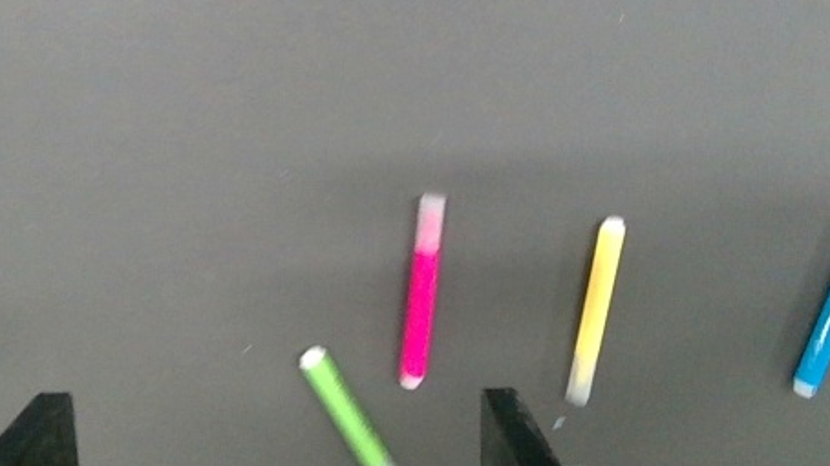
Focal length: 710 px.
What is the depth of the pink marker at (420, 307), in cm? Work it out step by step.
True size ≈ 14.0 cm
Endpoints: (411, 389), (433, 194)
Size in pixels = √((433 − 411)² + (389 − 194)²) = 196 px
Distance = focal length × true size / size in pixels = 710 × 14.0 / 196 = 50.7 cm
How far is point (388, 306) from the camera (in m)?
0.481
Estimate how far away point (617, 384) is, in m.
0.513
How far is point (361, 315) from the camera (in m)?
0.481
